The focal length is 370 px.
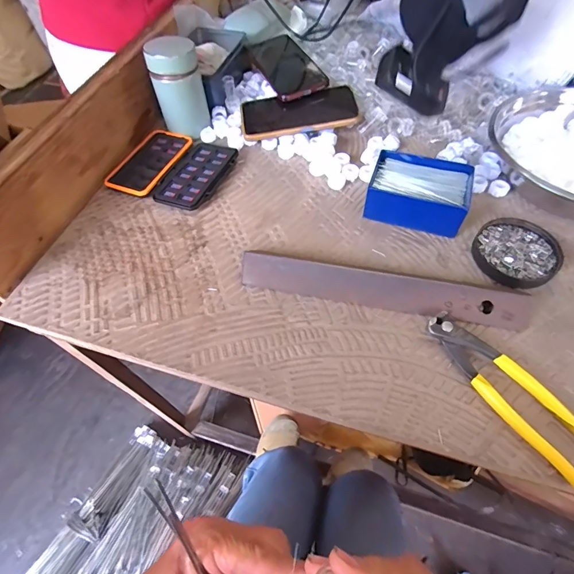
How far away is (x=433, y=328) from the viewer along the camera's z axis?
0.35 metres

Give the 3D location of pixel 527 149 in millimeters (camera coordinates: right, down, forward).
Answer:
(293, -167, 450)

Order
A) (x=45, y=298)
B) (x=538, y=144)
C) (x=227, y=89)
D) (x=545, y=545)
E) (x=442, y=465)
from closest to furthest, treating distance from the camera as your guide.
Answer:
(x=45, y=298) → (x=538, y=144) → (x=227, y=89) → (x=545, y=545) → (x=442, y=465)

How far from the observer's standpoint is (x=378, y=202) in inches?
16.87

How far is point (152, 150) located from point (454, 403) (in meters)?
0.50

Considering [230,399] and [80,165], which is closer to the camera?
[80,165]

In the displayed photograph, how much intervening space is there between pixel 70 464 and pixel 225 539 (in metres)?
1.08

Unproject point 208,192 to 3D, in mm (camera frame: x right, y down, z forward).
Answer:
(-103, -124, 488)

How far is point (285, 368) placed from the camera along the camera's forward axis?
0.35 meters

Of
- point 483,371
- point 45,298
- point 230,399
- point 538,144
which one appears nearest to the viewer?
point 483,371

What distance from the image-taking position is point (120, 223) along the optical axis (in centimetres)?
46.9

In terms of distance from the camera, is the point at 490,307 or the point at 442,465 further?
the point at 442,465

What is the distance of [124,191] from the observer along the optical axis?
491 mm

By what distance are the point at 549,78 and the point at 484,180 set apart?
0.19m

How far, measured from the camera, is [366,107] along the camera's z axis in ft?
1.80

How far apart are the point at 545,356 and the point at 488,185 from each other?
0.23 m

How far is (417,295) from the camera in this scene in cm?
37.1

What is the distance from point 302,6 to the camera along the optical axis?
2.410 feet

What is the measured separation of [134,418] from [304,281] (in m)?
0.90

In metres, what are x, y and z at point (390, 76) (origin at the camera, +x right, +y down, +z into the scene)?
(0.118, -0.241, 0.425)

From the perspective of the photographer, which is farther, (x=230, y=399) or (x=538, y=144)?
(x=230, y=399)

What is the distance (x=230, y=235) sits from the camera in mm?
450

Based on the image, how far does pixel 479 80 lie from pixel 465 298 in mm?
388
